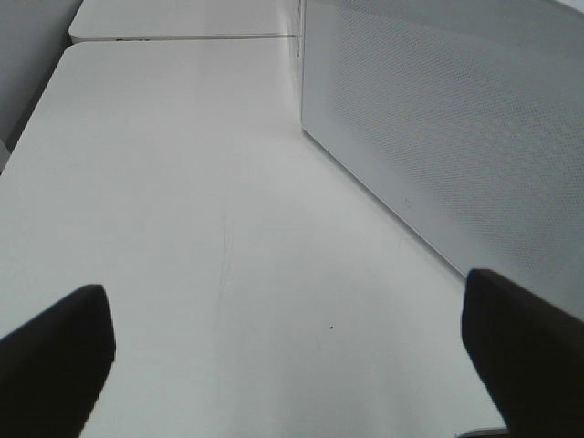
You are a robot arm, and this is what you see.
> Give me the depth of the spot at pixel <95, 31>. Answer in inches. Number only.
27.9
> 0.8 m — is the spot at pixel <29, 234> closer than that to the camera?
yes
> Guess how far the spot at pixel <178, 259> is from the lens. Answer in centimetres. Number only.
43.0
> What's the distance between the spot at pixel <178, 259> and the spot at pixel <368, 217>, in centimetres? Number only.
19.4
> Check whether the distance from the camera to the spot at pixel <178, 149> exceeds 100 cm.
no
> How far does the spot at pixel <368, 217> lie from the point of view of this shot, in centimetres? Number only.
46.5
